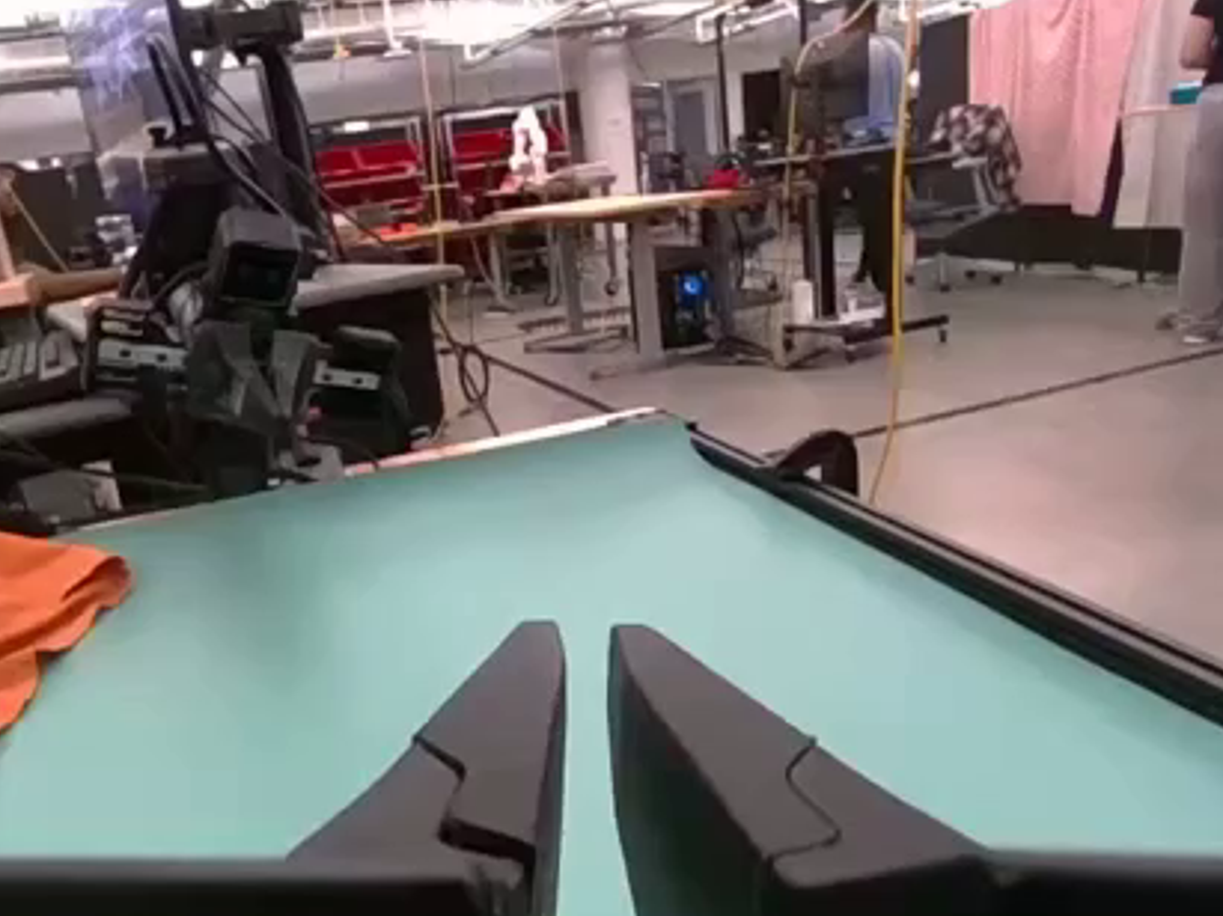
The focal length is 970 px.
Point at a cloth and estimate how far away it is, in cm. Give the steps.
Location: (1054, 37)
Edges: (970, 63), (1119, 92)
Size in the image = sqrt((1119 - 970)^2 + (92 - 63)^2) = 152 px
Physical size: about 56.4 cm
Depth = focal length * physical size / size in the image = 970 * 56.4 / 152 = 359.9 cm
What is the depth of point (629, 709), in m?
0.093
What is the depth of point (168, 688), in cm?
48.5
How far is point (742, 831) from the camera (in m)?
0.066
